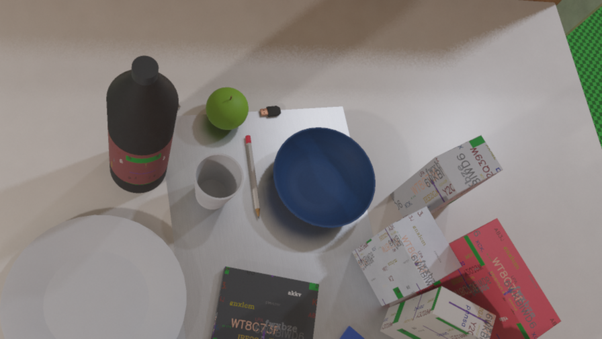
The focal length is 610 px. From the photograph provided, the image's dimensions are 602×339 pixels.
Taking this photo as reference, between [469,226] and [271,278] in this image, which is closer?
[271,278]

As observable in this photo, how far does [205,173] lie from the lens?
96.2 cm

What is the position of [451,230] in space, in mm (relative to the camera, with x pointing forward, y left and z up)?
(1077, -268, -108)

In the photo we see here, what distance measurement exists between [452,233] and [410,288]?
22.8 centimetres

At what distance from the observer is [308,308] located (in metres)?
0.940

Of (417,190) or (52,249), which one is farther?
(417,190)

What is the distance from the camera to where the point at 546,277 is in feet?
3.588

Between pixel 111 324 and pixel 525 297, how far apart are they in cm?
57.7

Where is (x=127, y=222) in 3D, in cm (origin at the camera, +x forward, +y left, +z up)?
(91.4, 26.2, -8.0)

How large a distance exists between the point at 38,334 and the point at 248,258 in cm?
31.6

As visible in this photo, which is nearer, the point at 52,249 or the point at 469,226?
the point at 52,249

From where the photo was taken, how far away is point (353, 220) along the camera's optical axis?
0.982m

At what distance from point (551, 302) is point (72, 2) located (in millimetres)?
987

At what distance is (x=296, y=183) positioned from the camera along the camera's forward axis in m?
1.025

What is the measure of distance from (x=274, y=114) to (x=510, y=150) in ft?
1.548

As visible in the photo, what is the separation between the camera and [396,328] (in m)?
0.927

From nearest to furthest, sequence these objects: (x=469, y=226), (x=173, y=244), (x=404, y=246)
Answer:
(x=404, y=246) < (x=173, y=244) < (x=469, y=226)

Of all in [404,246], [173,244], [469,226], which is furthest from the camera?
[469,226]

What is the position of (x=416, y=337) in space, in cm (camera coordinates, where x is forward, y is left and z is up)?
(92.2, -17.5, -25.4)

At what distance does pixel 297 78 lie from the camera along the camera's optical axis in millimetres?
1107

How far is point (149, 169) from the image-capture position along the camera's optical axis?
2.849ft

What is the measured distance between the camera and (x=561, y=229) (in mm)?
1141

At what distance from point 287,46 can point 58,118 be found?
1.380 feet
